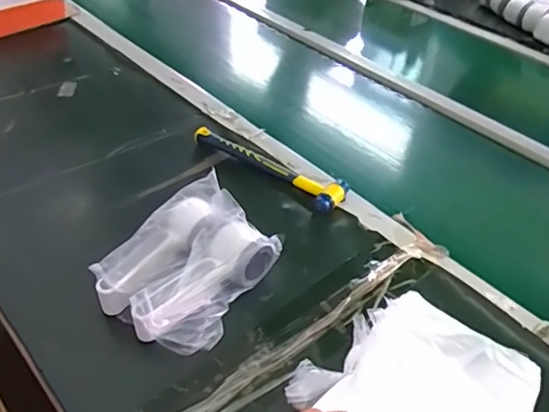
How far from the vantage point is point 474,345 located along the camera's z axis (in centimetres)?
49.2

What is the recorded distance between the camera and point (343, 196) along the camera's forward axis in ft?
2.35

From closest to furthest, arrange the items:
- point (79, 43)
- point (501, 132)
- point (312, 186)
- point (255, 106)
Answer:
point (312, 186) < point (501, 132) < point (79, 43) < point (255, 106)

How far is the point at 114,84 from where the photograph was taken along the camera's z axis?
953mm

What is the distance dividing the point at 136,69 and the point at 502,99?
1816 mm

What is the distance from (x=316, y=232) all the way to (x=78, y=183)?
1.113 ft

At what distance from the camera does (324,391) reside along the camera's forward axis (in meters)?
0.47

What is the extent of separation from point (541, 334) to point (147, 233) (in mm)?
434

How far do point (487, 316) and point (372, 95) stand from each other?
6.399 ft

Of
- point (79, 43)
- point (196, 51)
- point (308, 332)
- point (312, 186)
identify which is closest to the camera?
point (308, 332)

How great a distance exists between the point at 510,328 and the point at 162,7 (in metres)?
1.54

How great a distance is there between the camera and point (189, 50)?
1981mm

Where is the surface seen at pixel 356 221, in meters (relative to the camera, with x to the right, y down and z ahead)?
(0.106, 0.020, 0.694)

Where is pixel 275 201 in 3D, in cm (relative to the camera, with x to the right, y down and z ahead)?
(0.1, -0.6, 70.2)

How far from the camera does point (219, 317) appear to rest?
1.834 feet

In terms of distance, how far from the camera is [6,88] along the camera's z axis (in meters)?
0.91

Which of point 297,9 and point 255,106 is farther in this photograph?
point 255,106

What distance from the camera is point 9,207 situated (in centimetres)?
70.2

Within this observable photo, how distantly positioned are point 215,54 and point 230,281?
5.311 ft

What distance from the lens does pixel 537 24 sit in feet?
3.81

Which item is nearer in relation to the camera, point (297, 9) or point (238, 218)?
point (238, 218)

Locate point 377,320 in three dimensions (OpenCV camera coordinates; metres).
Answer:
(0.094, 0.104, 0.491)

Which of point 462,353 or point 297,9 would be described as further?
point 297,9
